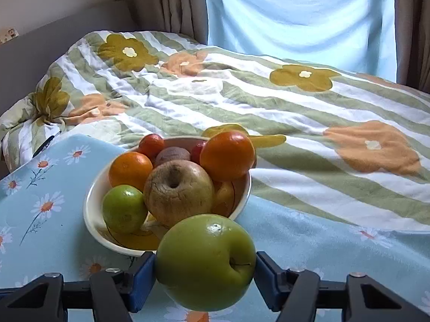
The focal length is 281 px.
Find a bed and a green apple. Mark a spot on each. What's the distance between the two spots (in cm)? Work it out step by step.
Bed: at (331, 111), depth: about 80.1 cm
Green apple: at (205, 260), depth: about 11.5 cm
Gap in the image plane: about 49.8 cm
Depth gap = 80.1 - 11.5 = 68.6 cm
Distance = sqrt(gap in the image plane^2 + depth gap^2) = sqrt(49.8^2 + 68.6^2) = 84.8 cm
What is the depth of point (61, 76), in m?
1.106
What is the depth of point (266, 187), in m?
0.601
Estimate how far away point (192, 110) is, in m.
0.929
